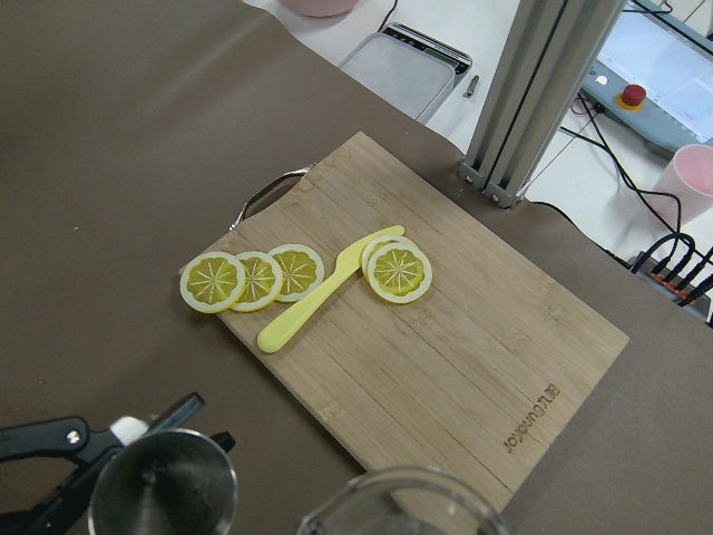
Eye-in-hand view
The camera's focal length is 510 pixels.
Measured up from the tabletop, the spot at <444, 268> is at 16 mm.
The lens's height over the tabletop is 434 mm.
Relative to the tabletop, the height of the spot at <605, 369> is 15 mm.
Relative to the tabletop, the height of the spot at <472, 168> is 26 mm.
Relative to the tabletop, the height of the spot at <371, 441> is 16 mm.
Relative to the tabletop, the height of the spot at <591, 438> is 0 mm.
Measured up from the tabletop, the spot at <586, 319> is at 16 mm.
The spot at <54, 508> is 220 mm above the tabletop.
